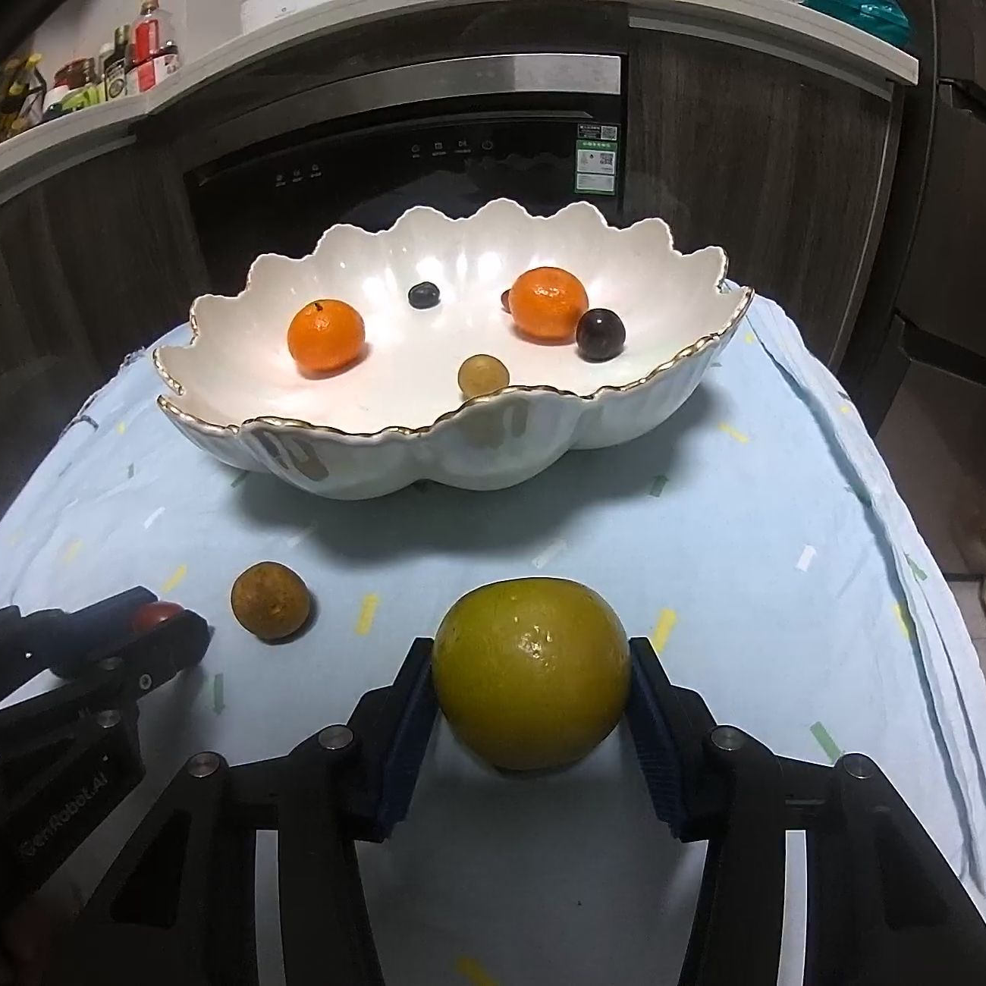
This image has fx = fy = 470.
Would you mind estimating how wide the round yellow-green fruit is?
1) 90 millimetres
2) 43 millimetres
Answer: 2
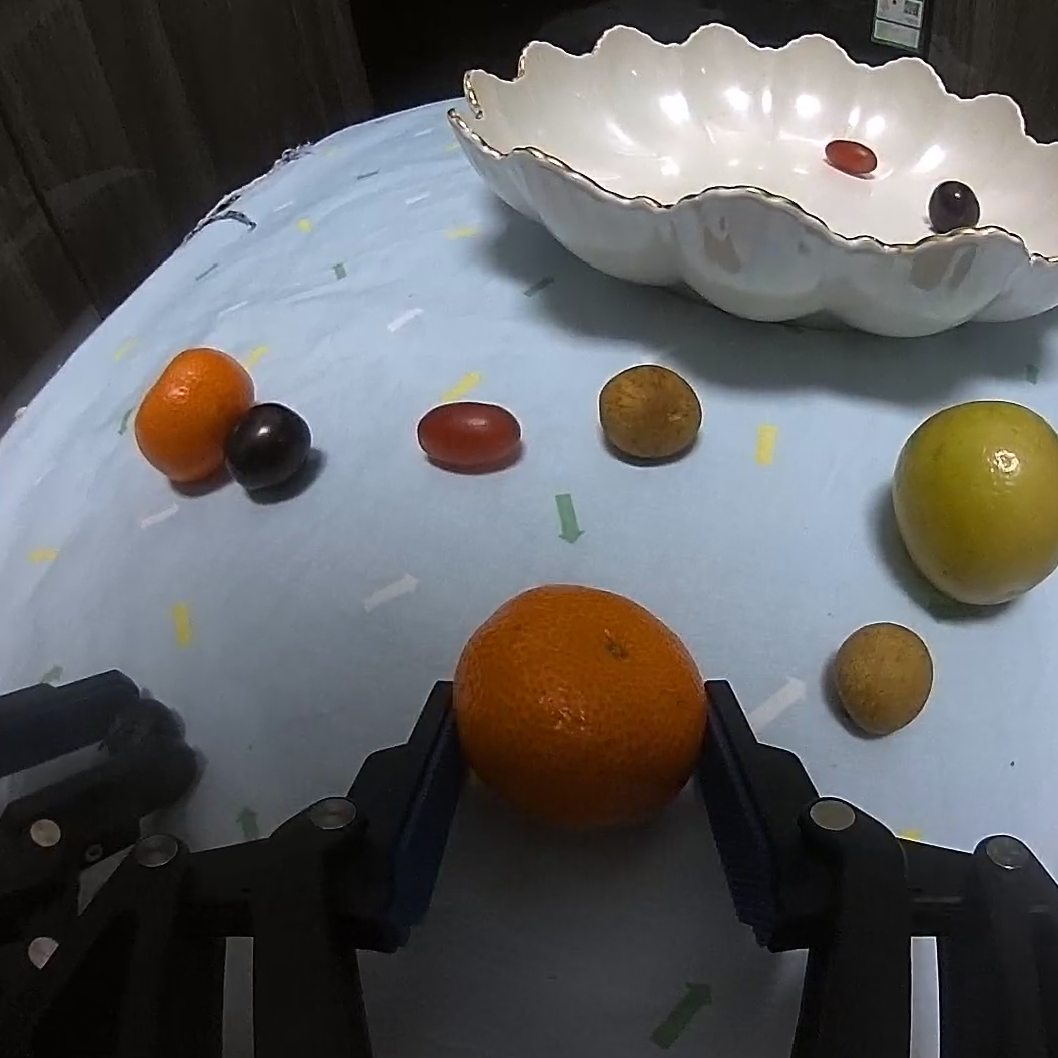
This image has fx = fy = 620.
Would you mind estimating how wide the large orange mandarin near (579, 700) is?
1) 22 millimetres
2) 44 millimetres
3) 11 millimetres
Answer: 2
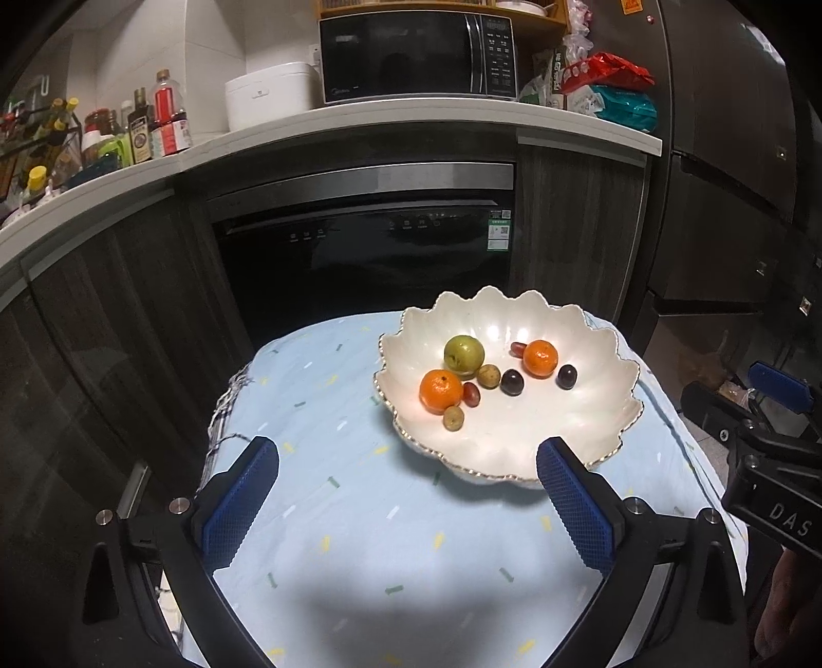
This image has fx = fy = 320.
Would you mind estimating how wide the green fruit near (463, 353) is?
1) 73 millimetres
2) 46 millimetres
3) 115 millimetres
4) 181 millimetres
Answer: 2
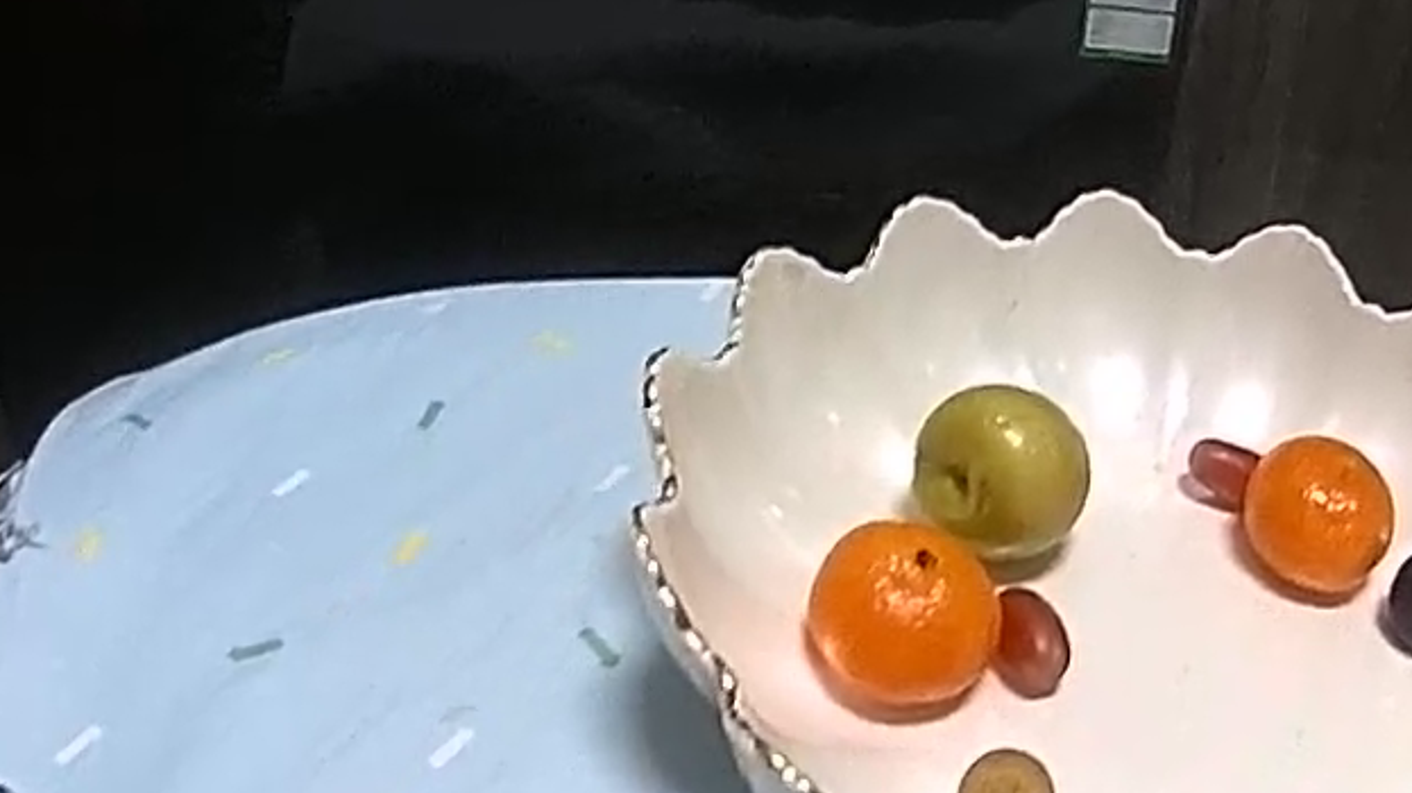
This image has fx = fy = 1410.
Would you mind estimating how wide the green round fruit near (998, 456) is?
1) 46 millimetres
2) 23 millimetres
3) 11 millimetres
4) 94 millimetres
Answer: 1
